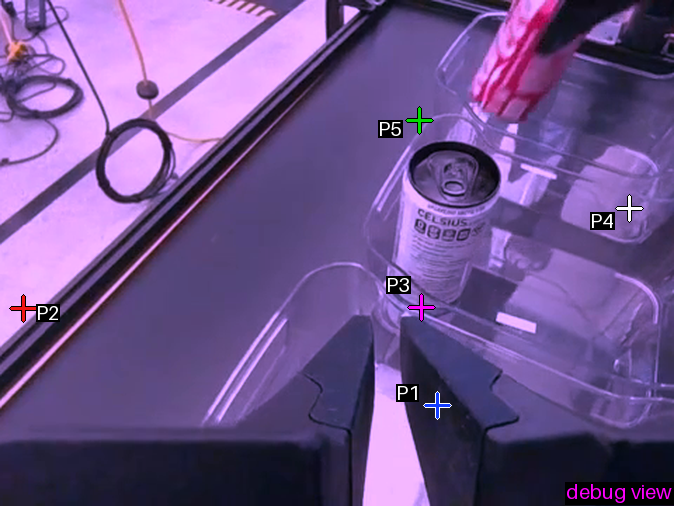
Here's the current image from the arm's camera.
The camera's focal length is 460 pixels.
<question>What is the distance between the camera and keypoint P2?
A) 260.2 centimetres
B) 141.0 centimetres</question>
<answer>B) 141.0 centimetres</answer>
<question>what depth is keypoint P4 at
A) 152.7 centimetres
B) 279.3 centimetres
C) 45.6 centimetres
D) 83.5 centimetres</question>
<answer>C) 45.6 centimetres</answer>
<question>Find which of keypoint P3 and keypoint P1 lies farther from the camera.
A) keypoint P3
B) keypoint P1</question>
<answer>A) keypoint P3</answer>
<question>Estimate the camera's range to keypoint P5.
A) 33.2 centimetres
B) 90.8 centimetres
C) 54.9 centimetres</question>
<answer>C) 54.9 centimetres</answer>
